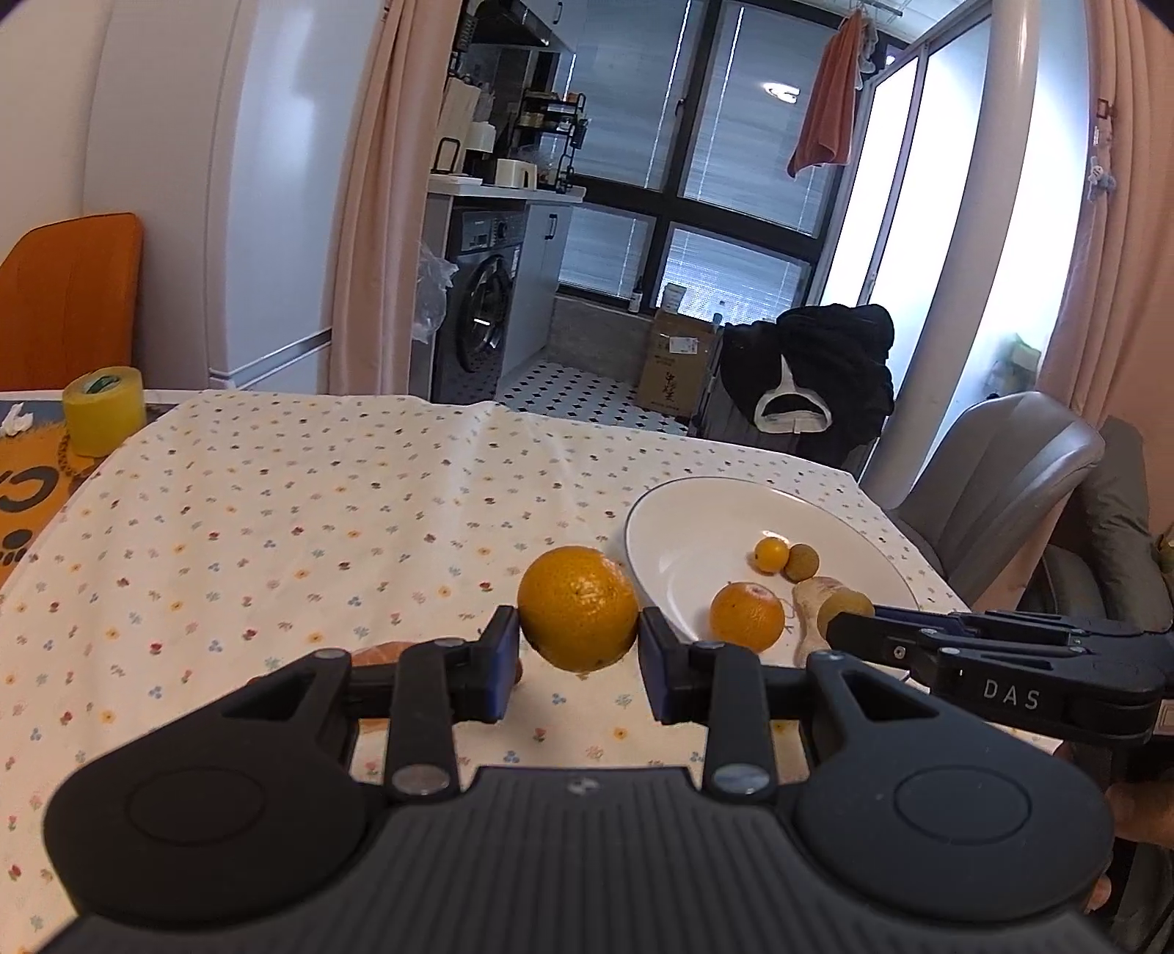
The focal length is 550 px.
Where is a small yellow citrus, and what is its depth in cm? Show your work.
Pixel: (577, 601)
Edge pixels: (557, 548), (597, 669)
Size in the image = √((597 - 557)² + (669 - 548)²) = 127 px
Actual size ≈ 3.5 cm
Distance = focal length · actual size / size in the image = 550 · 3.5 / 127 = 15.2 cm
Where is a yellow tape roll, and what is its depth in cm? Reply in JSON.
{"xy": [116, 402], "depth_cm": 31.7}
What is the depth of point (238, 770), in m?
0.053
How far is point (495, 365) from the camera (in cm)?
211.0
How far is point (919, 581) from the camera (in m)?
0.407
